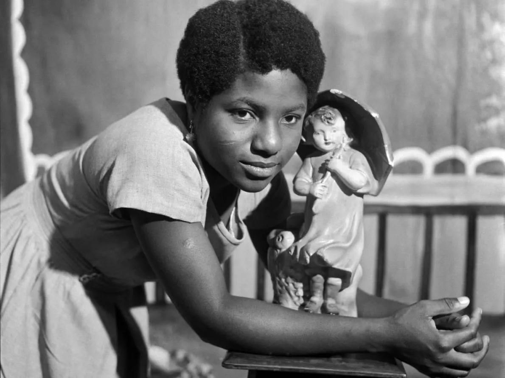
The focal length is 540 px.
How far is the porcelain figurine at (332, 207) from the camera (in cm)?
85.0
